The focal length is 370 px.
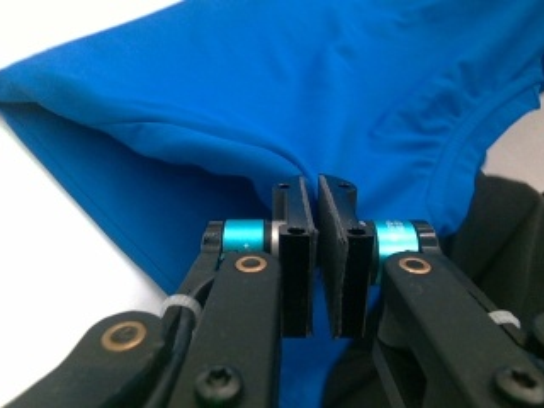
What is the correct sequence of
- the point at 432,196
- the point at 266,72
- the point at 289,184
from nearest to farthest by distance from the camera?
the point at 289,184
the point at 432,196
the point at 266,72

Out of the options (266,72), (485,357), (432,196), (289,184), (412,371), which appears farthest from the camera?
(266,72)

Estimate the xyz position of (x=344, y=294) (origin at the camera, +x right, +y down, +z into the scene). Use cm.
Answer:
(1.7, 2.2, 8.7)

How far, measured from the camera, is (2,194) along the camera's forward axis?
0.595ft

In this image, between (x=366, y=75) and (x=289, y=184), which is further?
(x=366, y=75)

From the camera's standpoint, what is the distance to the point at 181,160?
0.171 metres

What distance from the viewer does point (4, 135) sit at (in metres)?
0.195

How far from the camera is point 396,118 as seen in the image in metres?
0.204

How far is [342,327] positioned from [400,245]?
0.082ft

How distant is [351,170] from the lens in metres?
0.182

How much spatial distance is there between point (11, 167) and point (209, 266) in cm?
16.4

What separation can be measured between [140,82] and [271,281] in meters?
0.160

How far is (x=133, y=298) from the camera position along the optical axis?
176 millimetres

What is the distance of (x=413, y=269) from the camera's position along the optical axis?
0.239ft

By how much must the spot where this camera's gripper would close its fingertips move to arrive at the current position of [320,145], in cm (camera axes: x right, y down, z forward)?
(1.3, -3.2, 7.5)

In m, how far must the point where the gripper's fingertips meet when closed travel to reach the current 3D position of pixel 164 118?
0.096

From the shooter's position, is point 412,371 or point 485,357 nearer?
point 485,357

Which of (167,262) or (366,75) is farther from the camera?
(366,75)

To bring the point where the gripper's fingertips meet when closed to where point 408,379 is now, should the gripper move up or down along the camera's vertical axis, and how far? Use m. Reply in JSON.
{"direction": "down", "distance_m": 0.032}

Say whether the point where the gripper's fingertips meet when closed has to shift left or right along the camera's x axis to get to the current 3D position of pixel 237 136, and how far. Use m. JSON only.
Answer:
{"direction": "left", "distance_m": 0.028}

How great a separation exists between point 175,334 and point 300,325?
3.8cm

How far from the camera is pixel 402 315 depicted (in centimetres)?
6.5

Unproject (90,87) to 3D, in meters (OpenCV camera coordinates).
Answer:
(-0.085, -0.055, 0.175)

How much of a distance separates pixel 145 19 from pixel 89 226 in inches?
4.86

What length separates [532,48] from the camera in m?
0.249

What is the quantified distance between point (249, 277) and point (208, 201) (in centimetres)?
13.3

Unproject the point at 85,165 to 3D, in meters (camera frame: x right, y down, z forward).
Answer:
(-0.095, -0.020, 0.190)
